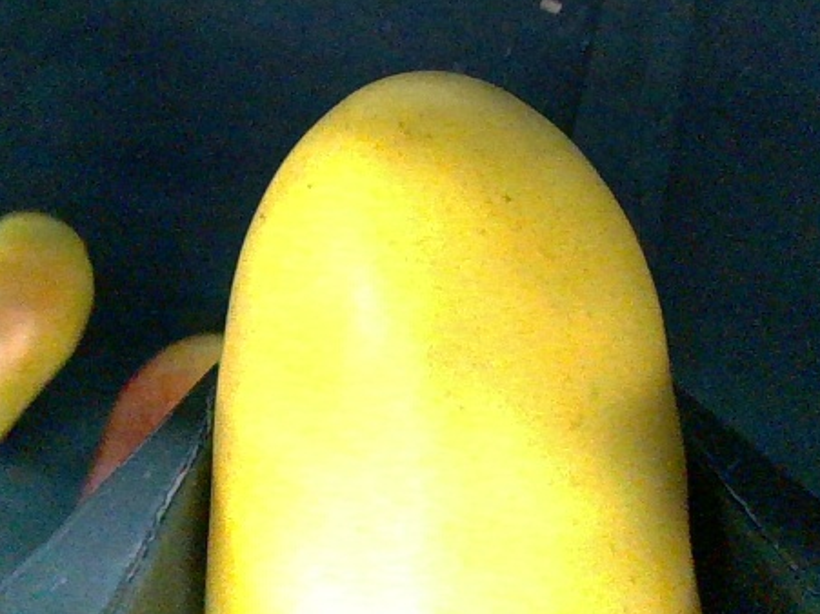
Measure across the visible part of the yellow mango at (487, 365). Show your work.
Real size ≈ 4.8 cm
Opposite edges: (222, 365), (668, 365)
Apparent size = 668 - 222 = 446 px
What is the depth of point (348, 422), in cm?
6.6
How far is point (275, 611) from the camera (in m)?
0.065
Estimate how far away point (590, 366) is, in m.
0.070
